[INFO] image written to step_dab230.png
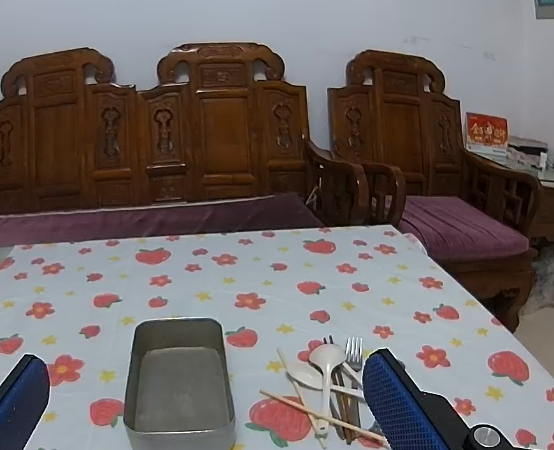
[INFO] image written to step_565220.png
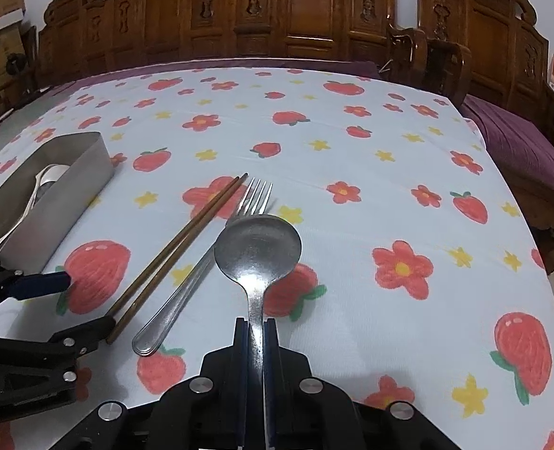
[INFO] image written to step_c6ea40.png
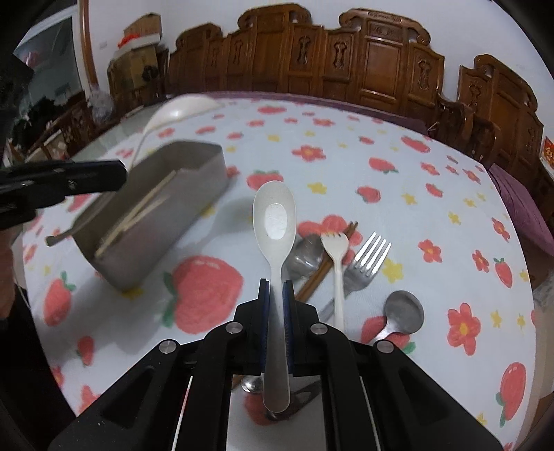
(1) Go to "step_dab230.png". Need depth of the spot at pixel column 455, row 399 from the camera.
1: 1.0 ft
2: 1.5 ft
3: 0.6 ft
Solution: 2
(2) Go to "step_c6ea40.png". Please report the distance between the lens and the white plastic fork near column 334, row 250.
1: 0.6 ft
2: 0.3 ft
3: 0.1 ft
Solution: 1
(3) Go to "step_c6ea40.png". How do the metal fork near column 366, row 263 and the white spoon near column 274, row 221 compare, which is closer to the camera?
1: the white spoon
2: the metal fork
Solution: 1
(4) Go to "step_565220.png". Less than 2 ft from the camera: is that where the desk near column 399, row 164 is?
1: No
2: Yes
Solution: 2
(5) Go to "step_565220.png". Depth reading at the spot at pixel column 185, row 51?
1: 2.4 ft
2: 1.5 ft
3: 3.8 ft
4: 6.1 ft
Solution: 3
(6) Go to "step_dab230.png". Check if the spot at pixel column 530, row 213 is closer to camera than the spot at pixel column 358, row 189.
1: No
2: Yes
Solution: 1
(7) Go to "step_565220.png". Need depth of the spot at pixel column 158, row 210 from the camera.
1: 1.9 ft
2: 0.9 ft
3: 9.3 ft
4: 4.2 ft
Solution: 2
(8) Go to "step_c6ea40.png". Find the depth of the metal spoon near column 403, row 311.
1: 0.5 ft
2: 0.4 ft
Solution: 1
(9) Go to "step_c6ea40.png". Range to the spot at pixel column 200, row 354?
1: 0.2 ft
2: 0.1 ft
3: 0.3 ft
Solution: 1
